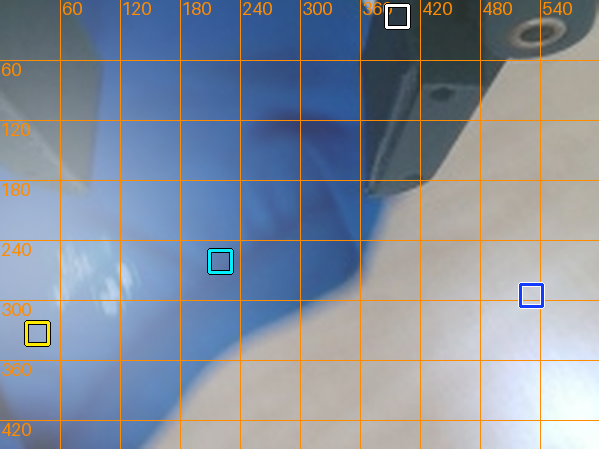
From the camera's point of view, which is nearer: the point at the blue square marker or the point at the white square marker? the point at the white square marker
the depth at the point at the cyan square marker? approx. 17 cm
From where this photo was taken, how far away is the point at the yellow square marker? approx. 18 cm
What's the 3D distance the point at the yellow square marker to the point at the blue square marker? approx. 14 cm
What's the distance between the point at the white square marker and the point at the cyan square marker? approx. 10 cm
